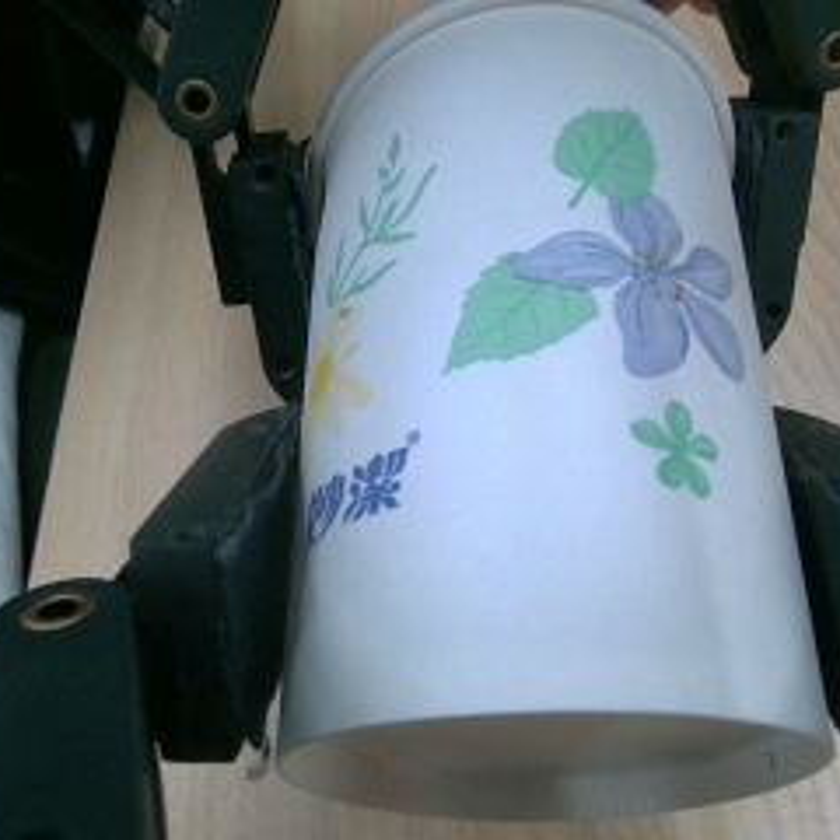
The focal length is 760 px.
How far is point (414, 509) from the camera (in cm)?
6.3
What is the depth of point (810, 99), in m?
0.106
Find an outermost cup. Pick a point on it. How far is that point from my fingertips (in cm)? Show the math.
Where the fingertips would meet: pixel (523, 477), depth ≈ 11.2 cm
Outermost cup: pixel (551, 663), depth ≈ 5.6 cm
Forward = object depth − fingertip depth = 5.6 − 11.2 = -5.6 cm
Right of the fingertips ≈ -0.2 cm
Down from the fingertips ≈ 1.0 cm
Straight-line distance = √(forward² + right² + down²) = √((-5.6)² + (-0.2)² + 1.0²) = 5.7 cm
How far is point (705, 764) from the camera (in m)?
0.075
